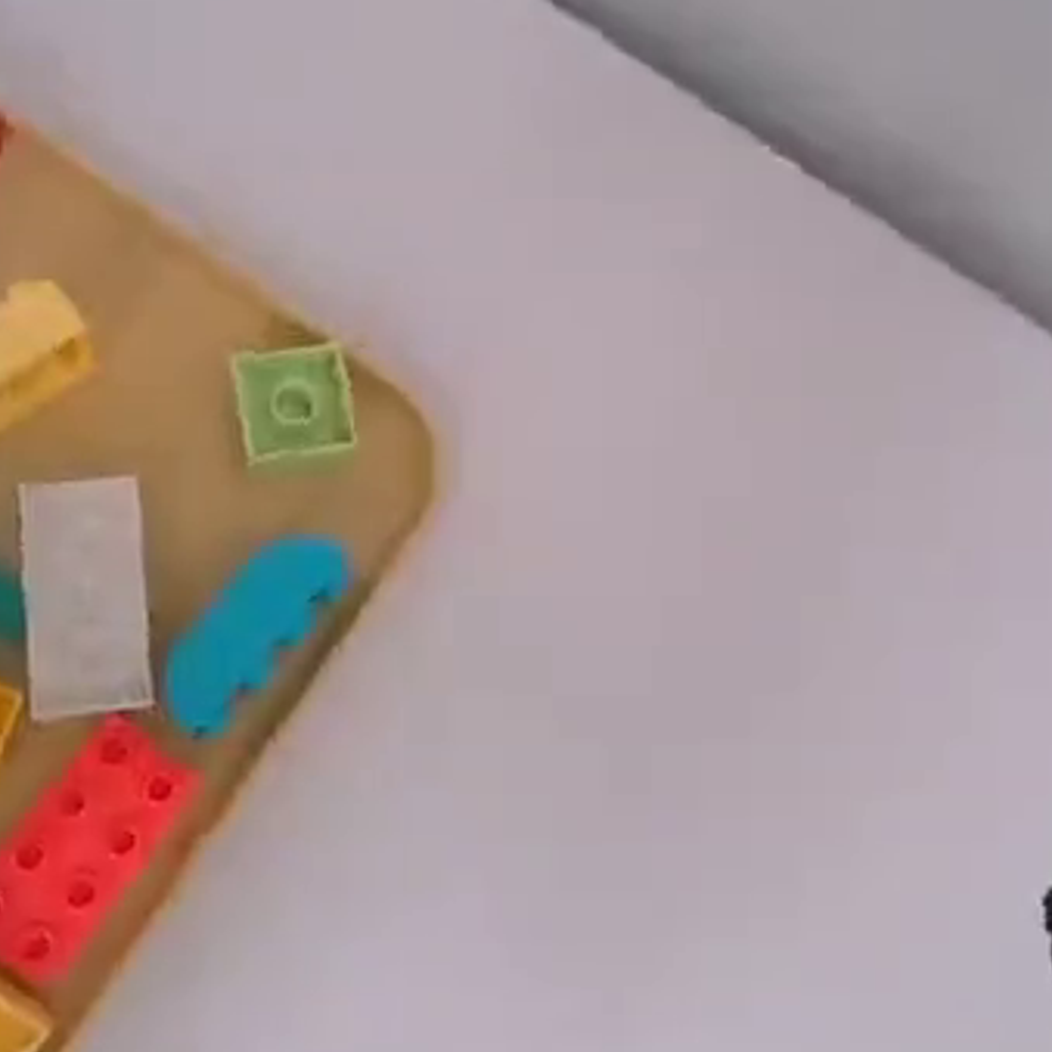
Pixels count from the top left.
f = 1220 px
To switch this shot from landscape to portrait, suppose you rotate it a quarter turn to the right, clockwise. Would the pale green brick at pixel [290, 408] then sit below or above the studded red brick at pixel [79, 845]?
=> below
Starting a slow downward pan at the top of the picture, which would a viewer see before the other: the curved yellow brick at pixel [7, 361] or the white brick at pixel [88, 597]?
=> the curved yellow brick
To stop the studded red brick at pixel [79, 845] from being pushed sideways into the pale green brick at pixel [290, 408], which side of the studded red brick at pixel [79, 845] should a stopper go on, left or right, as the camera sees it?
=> right
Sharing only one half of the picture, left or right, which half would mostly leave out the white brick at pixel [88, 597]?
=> right
